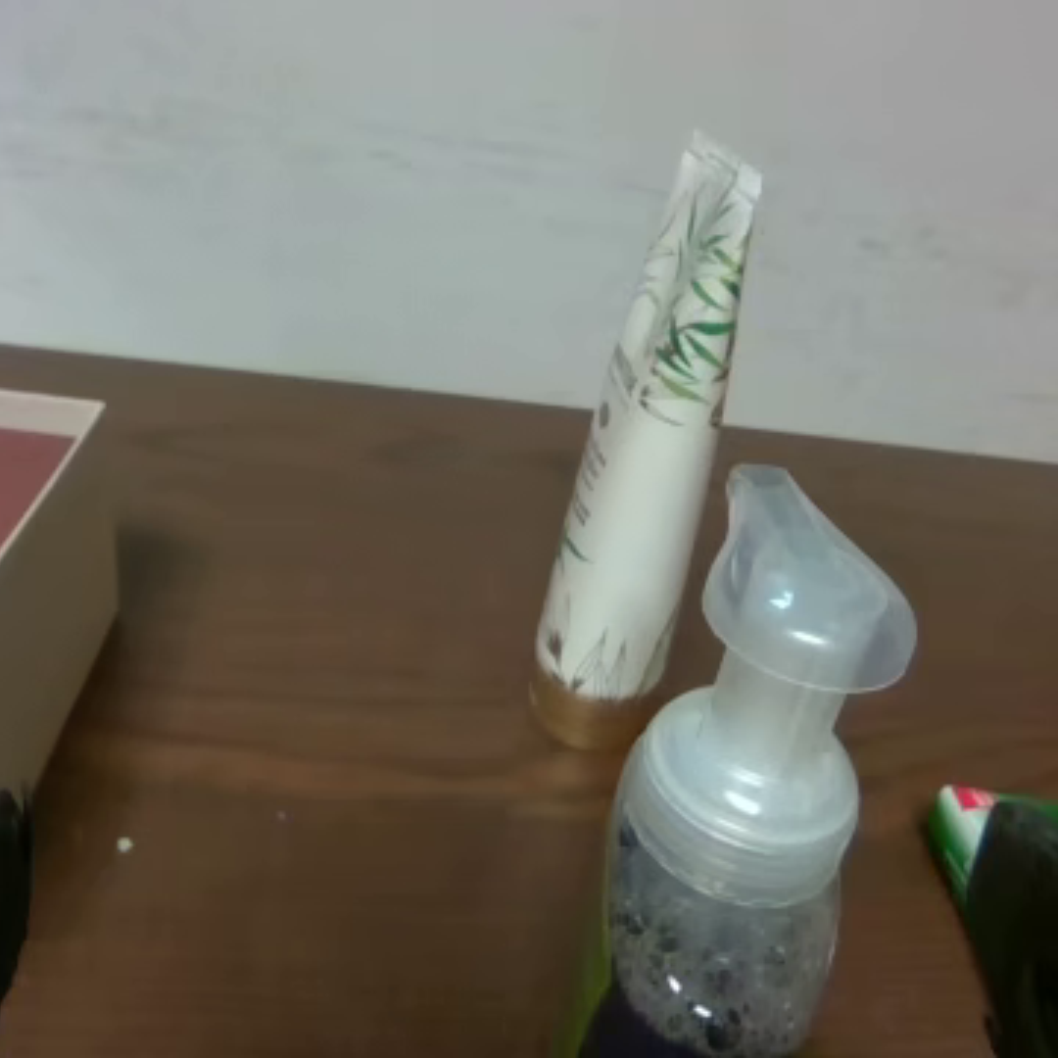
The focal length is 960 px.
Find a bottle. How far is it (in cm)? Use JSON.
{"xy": [736, 792], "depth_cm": 16.6}
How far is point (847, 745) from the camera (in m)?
0.377
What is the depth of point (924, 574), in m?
0.504
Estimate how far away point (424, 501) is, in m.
0.494
